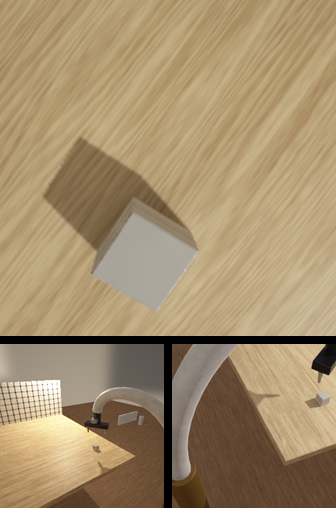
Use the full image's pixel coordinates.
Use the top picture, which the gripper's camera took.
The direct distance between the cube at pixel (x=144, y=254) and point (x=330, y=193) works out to 3.9 inches.
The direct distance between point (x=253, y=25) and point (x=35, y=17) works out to 4.1 inches.
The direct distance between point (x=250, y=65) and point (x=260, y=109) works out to 0.8 inches.
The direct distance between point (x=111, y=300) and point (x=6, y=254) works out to 2.2 inches.
